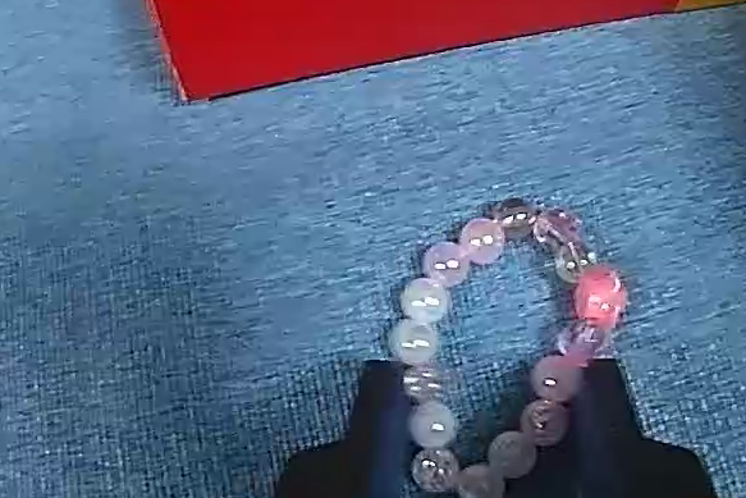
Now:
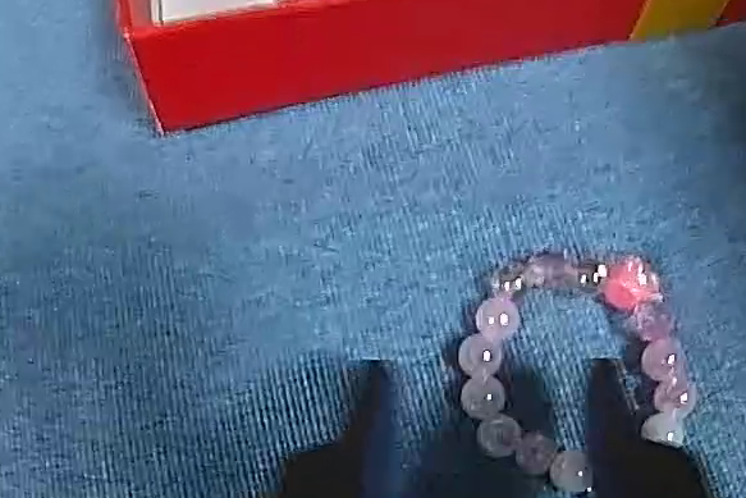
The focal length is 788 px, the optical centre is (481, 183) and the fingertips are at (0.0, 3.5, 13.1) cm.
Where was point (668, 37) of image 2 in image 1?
[716, 6]
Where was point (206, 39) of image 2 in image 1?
out of view
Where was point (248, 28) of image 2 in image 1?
out of view
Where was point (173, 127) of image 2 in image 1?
[198, 94]
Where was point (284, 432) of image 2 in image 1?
[314, 418]
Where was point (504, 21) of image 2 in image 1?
out of view
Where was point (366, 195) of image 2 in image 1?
[402, 168]
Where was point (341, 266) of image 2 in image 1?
[375, 243]
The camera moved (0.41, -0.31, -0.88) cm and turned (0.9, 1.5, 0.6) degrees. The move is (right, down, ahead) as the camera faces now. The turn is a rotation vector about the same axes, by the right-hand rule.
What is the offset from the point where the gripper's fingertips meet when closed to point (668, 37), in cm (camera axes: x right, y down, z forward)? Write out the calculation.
Same point in image 1: (716, 6)
Lens distortion: too large to triangulate
Estimated depth ~ 19.2 cm
Right of the camera ~ 4.7 cm
Down from the camera ~ -3.7 cm
Offset = (right, down, depth) - fingertips = (4.7, -3.7, 19.2) - (0.0, 3.5, 13.1) = (4.7, -7.2, 6.1) cm
Between the fingers? no
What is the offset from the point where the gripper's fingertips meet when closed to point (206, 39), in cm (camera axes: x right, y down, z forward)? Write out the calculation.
Same point in image 1: out of view, so can't triangulate
Estimated depth ~ 14.5 cm
Right of the camera ~ -5.4 cm
Down from the camera ~ -2.8 cm
Offset = (right, down, depth) - fingertips = (-5.4, -2.8, 14.5) - (0.0, 3.5, 13.1) = (-5.4, -6.3, 1.4) cm
Between the fingers? no
